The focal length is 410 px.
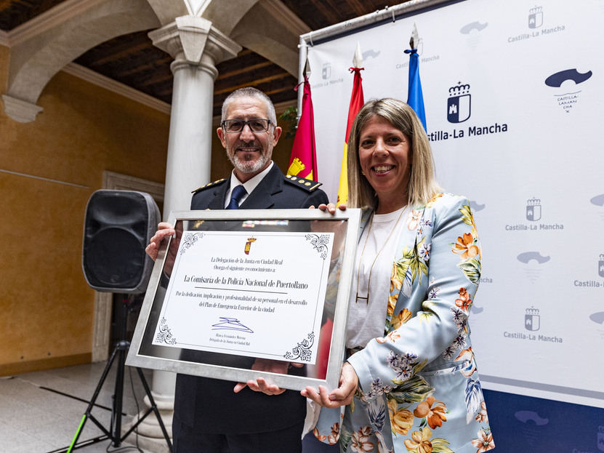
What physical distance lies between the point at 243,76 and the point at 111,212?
3.98 metres

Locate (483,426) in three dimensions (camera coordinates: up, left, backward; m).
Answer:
(-0.50, -0.46, -1.00)

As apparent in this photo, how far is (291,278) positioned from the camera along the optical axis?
1.00m

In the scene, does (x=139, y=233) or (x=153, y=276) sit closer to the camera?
(x=153, y=276)

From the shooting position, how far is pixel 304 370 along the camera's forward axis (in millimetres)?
888

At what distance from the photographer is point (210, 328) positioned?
1.03m

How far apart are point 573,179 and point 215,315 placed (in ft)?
4.78

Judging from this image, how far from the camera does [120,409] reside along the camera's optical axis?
2.73m

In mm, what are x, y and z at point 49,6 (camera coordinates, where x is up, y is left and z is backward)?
(2255, 2595, -4455)

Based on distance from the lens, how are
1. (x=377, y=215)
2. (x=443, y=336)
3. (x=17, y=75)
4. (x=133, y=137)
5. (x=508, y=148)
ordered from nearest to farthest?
(x=443, y=336) < (x=377, y=215) < (x=508, y=148) < (x=17, y=75) < (x=133, y=137)

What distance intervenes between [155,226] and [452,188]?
142 cm

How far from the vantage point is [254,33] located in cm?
378

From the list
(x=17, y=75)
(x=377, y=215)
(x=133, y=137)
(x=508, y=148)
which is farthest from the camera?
(x=133, y=137)

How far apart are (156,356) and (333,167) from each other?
1.42 metres

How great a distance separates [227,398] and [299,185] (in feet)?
2.22

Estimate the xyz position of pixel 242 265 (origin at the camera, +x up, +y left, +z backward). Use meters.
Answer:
(-0.10, 0.15, -1.06)

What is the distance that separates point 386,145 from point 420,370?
57 centimetres

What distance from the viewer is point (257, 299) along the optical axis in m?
1.01

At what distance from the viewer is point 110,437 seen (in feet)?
9.16

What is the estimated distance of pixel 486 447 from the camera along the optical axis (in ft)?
3.27

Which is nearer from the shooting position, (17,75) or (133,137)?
(17,75)

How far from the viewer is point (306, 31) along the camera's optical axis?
429cm

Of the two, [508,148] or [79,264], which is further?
[79,264]
